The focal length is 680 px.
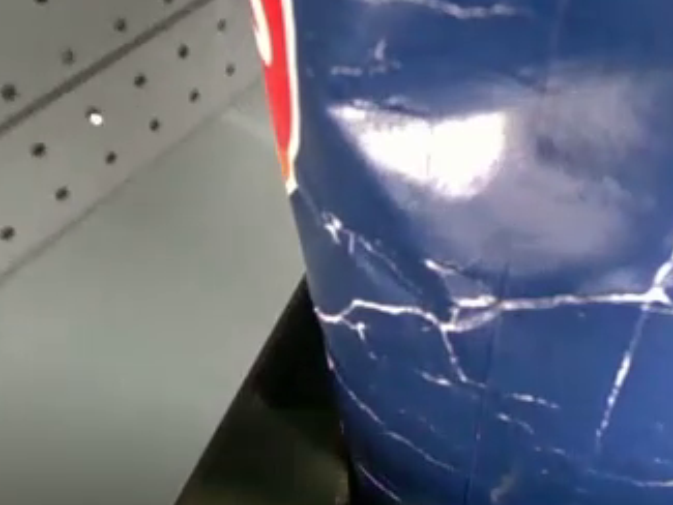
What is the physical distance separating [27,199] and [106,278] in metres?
0.040

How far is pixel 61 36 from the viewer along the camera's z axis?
26.0 centimetres

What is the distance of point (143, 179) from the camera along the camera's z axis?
31.7 cm

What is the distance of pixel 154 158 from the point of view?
1.060ft

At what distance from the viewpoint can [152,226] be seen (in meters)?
0.304

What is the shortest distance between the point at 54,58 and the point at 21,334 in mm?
101

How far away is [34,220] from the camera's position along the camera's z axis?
0.284 m

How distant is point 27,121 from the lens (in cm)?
26.6

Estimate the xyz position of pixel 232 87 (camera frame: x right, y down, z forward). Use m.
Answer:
(-0.049, -0.081, 0.346)

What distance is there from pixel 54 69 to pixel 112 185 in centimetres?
5.8

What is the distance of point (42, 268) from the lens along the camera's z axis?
0.289 meters

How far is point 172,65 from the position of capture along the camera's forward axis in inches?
12.13

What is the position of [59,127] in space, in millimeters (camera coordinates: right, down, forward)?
(-102, -47, 277)

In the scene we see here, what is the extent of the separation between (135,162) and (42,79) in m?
0.060

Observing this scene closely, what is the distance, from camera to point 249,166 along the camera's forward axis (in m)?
0.327

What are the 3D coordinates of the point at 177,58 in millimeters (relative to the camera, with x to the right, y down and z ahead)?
(-67, -84, 309)
